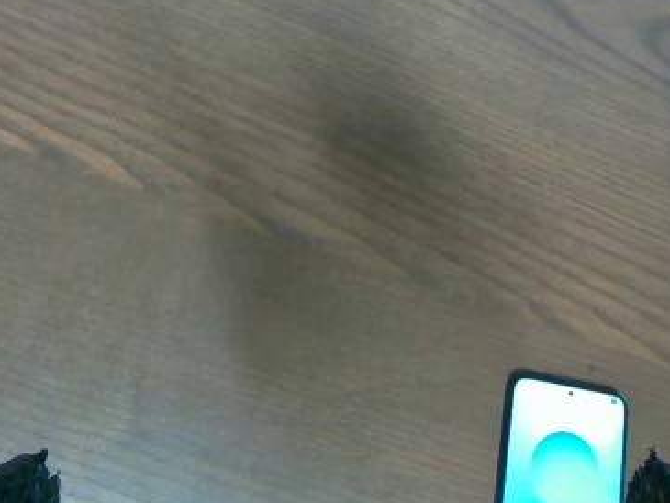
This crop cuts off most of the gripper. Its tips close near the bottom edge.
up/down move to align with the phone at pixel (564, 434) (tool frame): Down by 0.158 m.
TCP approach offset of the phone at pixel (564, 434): 0.199 m.
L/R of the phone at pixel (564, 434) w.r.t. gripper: Right.
